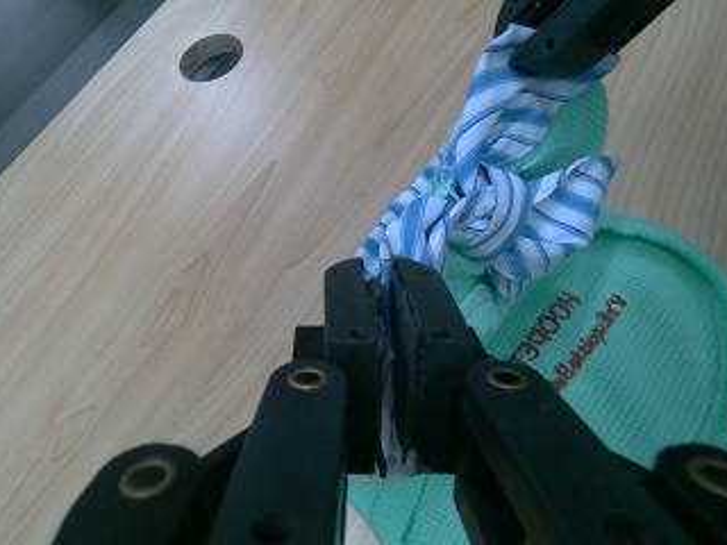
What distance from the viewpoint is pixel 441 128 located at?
291mm

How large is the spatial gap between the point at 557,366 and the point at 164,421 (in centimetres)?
18.6

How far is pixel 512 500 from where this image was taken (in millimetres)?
59

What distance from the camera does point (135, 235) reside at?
0.29 meters

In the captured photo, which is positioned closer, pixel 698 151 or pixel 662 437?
pixel 662 437

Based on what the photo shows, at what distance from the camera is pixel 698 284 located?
0.748 feet

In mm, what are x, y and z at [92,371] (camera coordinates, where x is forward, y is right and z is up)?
(253, -146, -53)

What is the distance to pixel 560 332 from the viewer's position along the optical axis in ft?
0.74

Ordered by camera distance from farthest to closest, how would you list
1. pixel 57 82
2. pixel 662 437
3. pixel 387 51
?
pixel 57 82 > pixel 387 51 > pixel 662 437

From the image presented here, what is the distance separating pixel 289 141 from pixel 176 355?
145 mm

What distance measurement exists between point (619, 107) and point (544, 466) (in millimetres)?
280

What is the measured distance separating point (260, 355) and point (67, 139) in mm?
228

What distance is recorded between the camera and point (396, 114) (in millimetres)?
301

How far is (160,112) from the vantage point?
13.07 inches

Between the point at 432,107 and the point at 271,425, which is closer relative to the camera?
the point at 271,425

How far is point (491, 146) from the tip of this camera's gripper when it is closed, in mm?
63

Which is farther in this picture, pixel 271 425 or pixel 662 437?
pixel 662 437

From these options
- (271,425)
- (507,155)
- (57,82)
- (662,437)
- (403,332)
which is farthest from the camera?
(57,82)

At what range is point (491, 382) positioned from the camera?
71 mm

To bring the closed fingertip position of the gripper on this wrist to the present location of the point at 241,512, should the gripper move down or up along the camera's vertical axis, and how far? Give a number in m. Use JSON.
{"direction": "down", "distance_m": 0.018}

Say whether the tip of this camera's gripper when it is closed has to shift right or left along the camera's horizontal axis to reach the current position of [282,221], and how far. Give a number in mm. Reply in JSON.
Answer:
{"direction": "left", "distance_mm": 48}

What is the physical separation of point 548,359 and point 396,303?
0.15m

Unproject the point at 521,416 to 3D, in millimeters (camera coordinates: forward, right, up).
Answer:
(64, 20, -18)

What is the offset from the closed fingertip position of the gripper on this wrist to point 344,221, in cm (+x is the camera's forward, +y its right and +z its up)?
(16.0, -1.3, 3.5)

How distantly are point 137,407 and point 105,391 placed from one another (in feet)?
0.07

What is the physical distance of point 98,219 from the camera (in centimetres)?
29.8

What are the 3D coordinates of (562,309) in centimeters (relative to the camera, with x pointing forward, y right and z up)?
(23.0, 8.9, -1.7)
